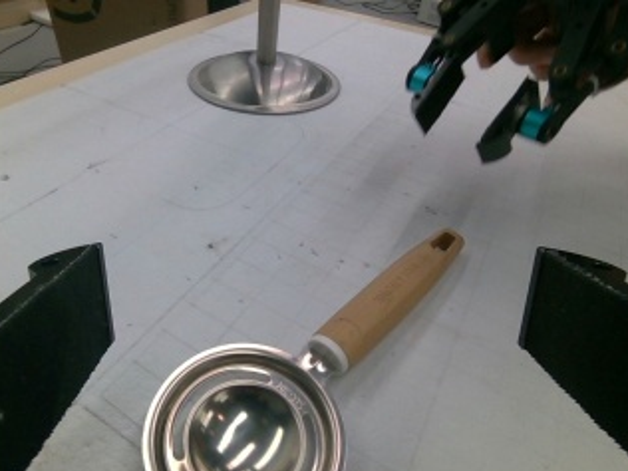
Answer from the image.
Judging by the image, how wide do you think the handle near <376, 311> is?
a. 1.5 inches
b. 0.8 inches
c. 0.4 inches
b. 0.8 inches
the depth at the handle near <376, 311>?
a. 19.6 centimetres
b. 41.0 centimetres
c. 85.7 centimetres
a. 19.6 centimetres
